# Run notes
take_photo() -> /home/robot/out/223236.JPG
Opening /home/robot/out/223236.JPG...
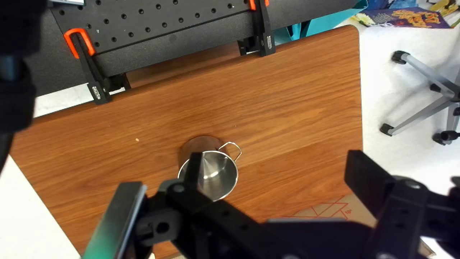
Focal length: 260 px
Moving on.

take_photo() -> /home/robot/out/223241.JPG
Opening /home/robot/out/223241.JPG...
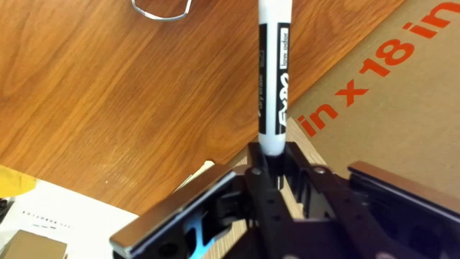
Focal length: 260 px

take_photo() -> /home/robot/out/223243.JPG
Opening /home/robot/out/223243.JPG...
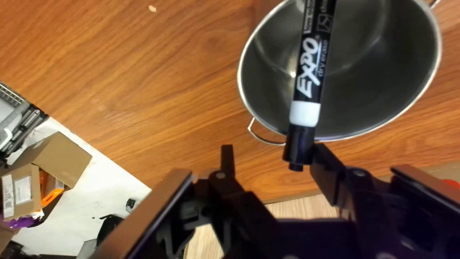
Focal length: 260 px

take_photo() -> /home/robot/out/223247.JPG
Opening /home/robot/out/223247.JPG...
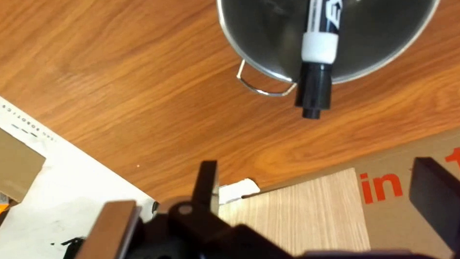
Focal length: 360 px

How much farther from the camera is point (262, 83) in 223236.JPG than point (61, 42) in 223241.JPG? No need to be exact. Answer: 9 inches
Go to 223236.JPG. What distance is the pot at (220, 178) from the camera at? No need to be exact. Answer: 19 inches
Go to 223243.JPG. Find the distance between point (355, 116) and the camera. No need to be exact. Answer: 6 inches
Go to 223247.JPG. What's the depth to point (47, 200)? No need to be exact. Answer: 71 inches
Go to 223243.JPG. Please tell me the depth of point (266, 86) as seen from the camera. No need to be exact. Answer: 7 inches
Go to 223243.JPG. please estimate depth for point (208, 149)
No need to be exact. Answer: 12 inches
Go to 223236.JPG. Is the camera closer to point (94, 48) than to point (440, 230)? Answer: no
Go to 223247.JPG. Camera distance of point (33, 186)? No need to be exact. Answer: 67 inches
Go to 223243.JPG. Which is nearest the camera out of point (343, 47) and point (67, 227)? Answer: point (343, 47)
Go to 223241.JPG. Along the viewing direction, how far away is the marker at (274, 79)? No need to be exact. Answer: 6 inches
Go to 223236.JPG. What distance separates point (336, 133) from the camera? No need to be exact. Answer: 20 inches
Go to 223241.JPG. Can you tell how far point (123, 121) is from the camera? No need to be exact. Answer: 10 inches
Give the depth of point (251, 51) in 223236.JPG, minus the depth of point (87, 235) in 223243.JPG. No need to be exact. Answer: -79 inches
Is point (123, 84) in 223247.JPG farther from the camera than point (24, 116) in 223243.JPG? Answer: no
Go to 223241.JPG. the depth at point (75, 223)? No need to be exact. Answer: 50 inches
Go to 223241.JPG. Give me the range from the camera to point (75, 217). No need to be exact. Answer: 49 inches
